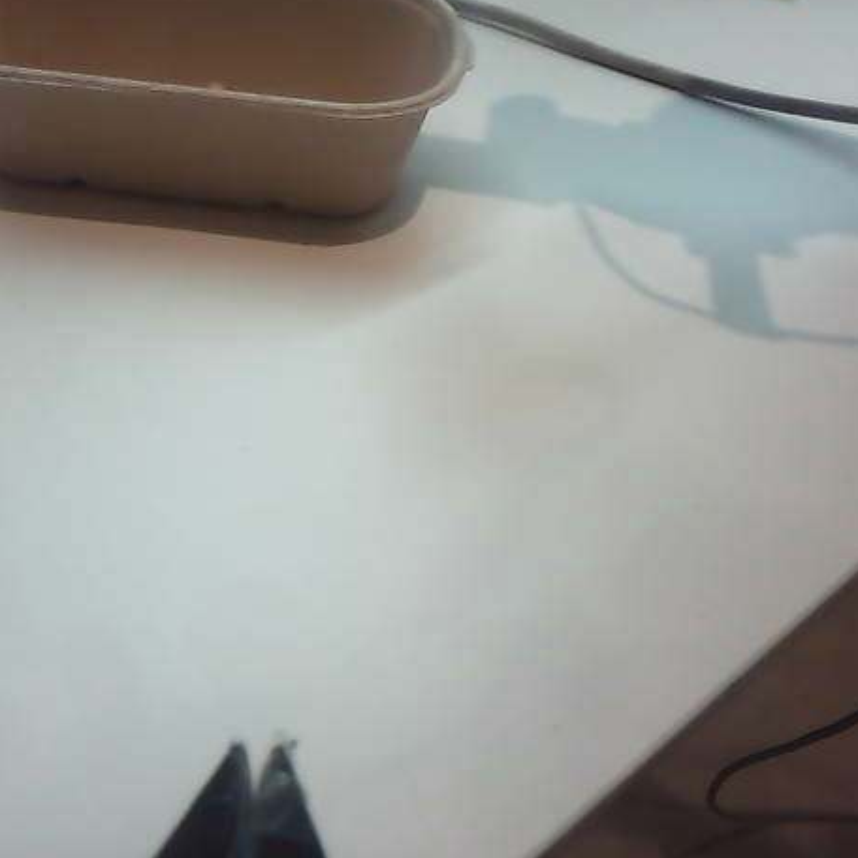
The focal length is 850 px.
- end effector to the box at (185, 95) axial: 8.5 inches
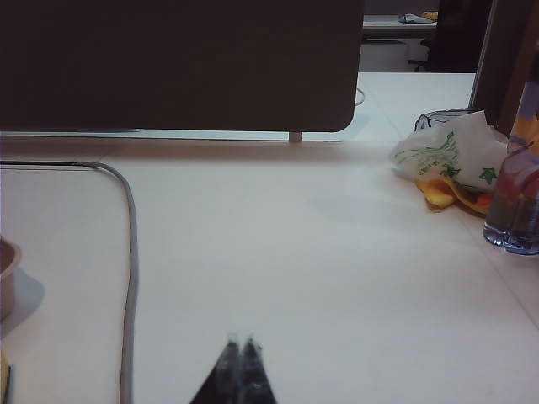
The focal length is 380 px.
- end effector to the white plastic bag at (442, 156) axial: 14.6 inches
